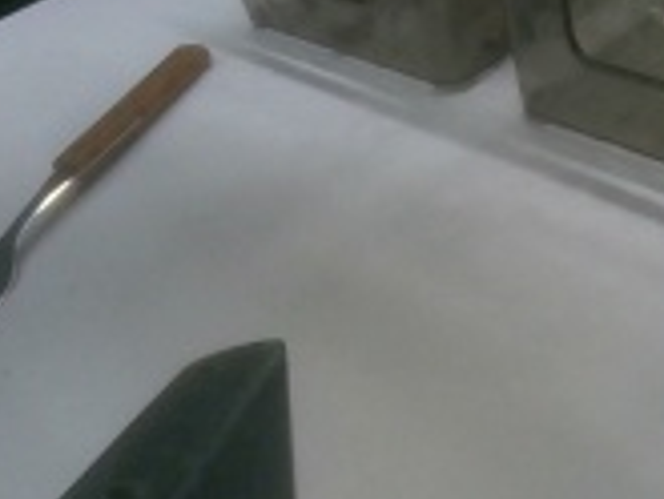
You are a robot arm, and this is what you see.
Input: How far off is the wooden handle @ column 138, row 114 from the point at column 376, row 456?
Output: I get 221 millimeters.
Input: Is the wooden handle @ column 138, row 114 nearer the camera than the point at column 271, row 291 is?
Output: No
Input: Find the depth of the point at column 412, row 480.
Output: Roughly 214 millimeters.
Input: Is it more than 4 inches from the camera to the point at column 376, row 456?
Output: Yes
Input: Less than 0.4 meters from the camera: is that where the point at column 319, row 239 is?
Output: Yes
